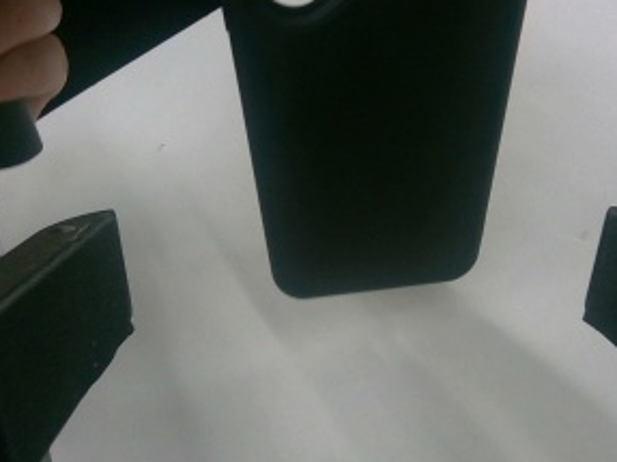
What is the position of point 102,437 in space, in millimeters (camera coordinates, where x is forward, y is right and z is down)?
(215, -94, 95)

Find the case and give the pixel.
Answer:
(375,127)

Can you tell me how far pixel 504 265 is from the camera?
0.670ft

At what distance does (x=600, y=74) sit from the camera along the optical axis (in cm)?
25.7

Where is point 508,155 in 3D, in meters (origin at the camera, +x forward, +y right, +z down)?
(0.241, 0.105, -0.039)

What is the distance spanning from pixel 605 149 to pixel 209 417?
0.226 meters

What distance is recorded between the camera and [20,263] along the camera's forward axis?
0.070 metres

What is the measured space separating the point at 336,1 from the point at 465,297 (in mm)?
136

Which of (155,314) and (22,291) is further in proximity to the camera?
(155,314)

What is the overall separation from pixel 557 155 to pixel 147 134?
0.944 ft

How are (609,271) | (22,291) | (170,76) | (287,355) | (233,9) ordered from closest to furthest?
(22,291), (609,271), (233,9), (287,355), (170,76)

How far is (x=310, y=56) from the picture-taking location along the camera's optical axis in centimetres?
12.2

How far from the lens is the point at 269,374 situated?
209 mm

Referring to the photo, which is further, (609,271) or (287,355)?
(287,355)

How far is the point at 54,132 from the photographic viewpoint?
416 millimetres

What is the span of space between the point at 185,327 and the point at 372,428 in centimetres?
10.9

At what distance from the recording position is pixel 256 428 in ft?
0.641

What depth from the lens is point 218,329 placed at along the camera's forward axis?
23.2 centimetres
